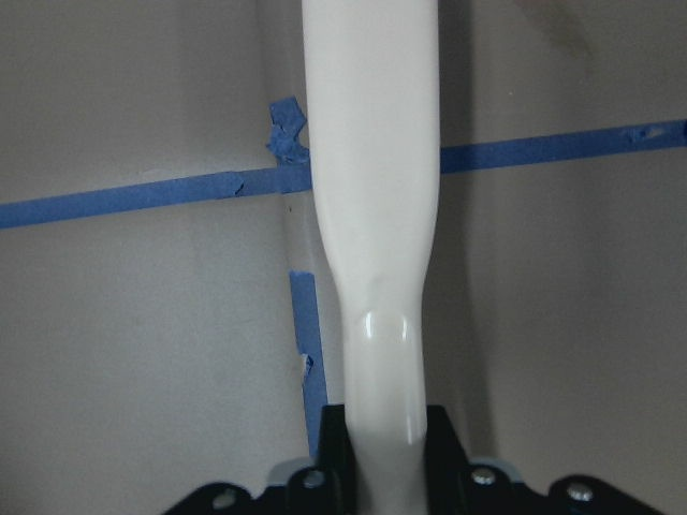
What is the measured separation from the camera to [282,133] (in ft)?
0.642

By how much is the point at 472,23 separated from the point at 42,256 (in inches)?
7.67

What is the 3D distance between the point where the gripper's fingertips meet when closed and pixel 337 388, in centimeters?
4.4

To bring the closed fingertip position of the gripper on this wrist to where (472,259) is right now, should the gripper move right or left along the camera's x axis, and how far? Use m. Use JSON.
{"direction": "right", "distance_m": 0.038}

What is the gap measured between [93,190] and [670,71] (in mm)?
229

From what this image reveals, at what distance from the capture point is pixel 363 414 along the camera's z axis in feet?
0.469

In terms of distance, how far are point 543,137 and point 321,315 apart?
0.362ft

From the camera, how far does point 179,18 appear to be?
0.639ft

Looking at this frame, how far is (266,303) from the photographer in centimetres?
20.1

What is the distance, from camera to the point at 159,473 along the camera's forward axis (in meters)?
0.209

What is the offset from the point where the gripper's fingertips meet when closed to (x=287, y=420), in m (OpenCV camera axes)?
(-0.036, 0.009, 0.044)

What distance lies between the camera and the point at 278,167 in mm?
197

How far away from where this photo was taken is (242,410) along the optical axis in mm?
205

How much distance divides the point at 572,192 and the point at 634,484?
0.393 ft

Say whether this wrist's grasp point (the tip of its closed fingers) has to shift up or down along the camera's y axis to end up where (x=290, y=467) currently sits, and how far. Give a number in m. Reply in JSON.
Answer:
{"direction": "down", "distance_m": 0.028}

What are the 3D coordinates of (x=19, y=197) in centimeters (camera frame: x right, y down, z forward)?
(-13.3, -2.4, 20.3)

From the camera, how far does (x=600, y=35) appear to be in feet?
0.615

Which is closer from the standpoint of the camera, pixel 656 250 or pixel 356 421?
pixel 356 421

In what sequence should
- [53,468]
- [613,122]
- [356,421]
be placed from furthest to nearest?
[53,468]
[613,122]
[356,421]

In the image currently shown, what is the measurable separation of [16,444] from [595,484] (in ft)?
0.731

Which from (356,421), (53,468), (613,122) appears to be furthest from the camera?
(53,468)

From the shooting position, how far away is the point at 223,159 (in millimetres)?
198

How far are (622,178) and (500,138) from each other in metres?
0.049

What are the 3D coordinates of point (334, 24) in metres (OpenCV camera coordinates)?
(-0.003, -0.067, 0.142)

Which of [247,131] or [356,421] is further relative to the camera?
[247,131]

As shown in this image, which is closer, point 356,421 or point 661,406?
point 356,421

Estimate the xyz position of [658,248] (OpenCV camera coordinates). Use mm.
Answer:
(121, -4, 192)
